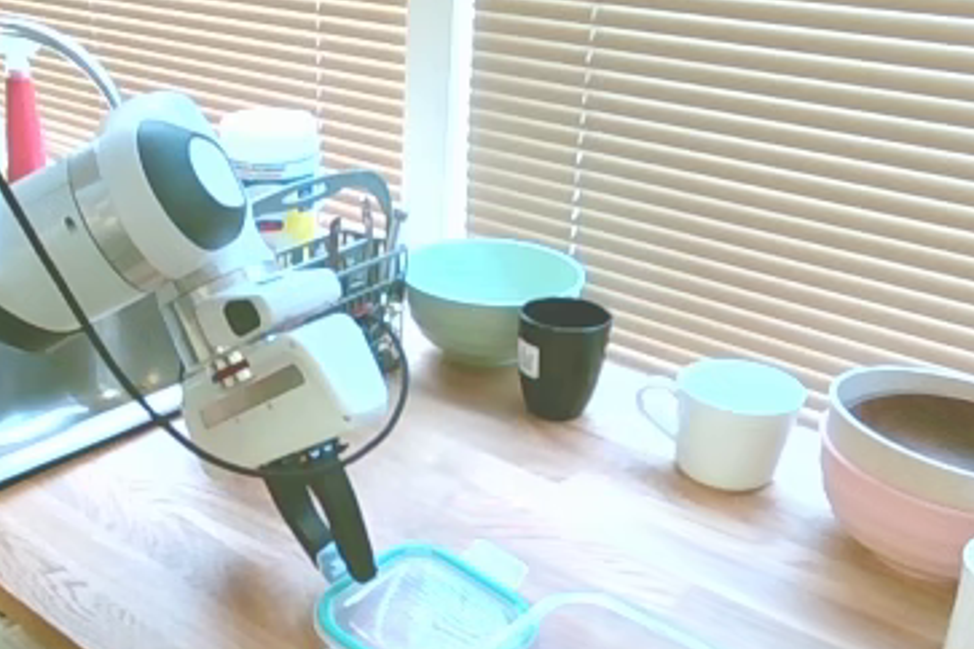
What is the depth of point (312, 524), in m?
0.753
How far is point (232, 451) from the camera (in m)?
0.768
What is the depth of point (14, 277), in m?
0.619
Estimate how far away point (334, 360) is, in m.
0.652
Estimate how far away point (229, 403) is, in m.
0.751
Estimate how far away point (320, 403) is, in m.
0.666
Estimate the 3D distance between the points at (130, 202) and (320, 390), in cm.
15.9
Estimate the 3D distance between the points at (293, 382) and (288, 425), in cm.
3.3
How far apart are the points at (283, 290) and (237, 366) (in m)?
0.073
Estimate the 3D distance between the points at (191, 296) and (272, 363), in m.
0.069
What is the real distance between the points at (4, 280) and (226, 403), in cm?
18.9
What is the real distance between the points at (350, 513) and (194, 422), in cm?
14.9
